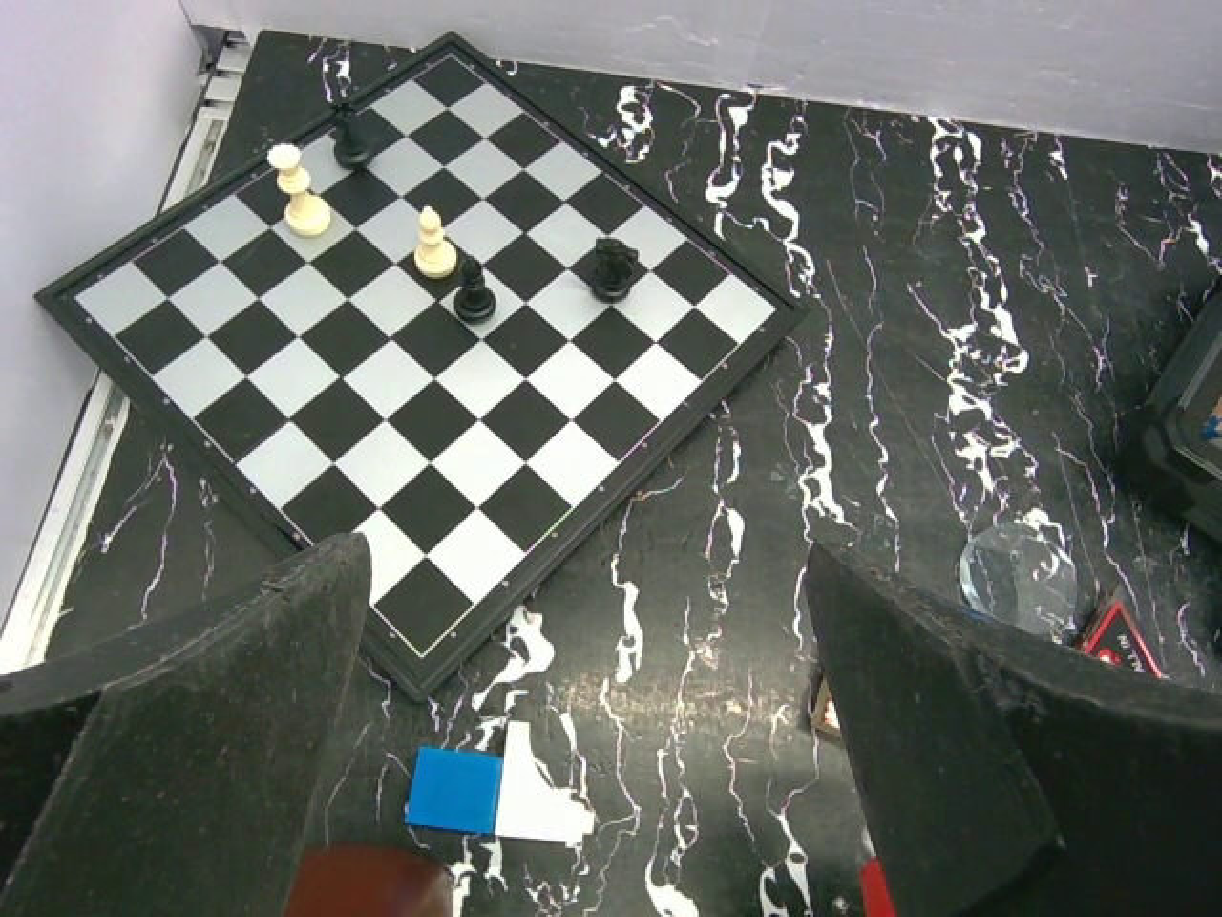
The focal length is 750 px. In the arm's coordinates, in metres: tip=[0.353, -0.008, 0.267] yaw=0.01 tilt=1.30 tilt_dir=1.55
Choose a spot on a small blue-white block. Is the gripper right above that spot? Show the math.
Small blue-white block: at (455, 784)
Where the gripper would land: (543, 704)
Offset right in the image ≈ -0.038 m
Offset up in the image ≈ -0.038 m
Image right, in the arm's axes = (cos(yaw), sin(yaw)) = (cos(0.01), sin(0.01)) = (1.000, 0.010)
Image up, in the arm's axes = (-sin(yaw), cos(yaw)) = (-0.010, 1.000)
Move = offset right · image right + offset up · image up = -0.038 · (1.000, 0.010) + (-0.038) · (-0.010, 1.000) = (-0.038, -0.038) m
Target = tip + move = (0.353, -0.008) + (-0.038, -0.038) = (0.315, -0.046) m
Length of the move = √((-0.038)² + (-0.038)²) = 0.054 m
Lined up (within 0.02 m)? 0.054 ≥ 0.02, so no
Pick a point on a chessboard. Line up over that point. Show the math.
Chessboard: at (319, 371)
Where the gripper would land: (543, 704)
Offset right in the image ≈ -0.129 m
Offset up in the image ≈ 0.171 m
Image right, in the arm's axes = (cos(yaw), sin(yaw)) = (cos(0.01), sin(0.01)) = (1.000, 0.010)
Image up, in the arm's axes = (-sin(yaw), cos(yaw)) = (-0.010, 1.000)
Move = offset right · image right + offset up · image up = -0.129 · (1.000, 0.010) + 0.171 · (-0.010, 1.000) = (-0.131, 0.170) m
Target = tip + move = (0.353, -0.008) + (-0.131, 0.170) = (0.222, 0.162) m
Length of the move = √((-0.131)² + 0.170²) = 0.215 m
Already lined up (within 0.02 m)? 0.215 ≥ 0.02, so no
